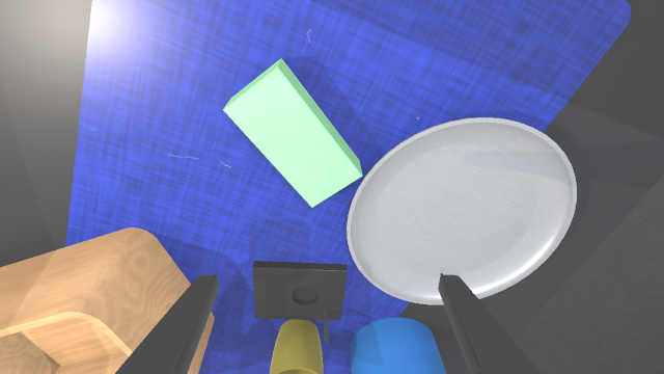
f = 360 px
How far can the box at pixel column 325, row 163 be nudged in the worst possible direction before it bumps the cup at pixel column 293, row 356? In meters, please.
0.147

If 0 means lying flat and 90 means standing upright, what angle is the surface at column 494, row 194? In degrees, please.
0

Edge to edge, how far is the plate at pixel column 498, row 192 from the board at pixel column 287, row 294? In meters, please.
0.014

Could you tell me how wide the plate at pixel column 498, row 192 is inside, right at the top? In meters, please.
0.175

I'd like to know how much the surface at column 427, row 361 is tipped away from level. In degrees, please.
88

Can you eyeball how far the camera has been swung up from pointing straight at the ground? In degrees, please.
31

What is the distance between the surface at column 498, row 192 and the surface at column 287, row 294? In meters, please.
0.203

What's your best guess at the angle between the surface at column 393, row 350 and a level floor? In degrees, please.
89

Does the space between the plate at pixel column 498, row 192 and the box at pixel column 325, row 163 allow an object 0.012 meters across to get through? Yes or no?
no

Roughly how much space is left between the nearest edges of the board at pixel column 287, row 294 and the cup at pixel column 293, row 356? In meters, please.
0.006

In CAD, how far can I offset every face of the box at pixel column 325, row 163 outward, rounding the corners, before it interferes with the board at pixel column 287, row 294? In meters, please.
0.077

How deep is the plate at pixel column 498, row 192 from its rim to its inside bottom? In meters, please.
0.012

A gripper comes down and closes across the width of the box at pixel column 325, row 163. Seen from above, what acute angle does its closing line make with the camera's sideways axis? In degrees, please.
33

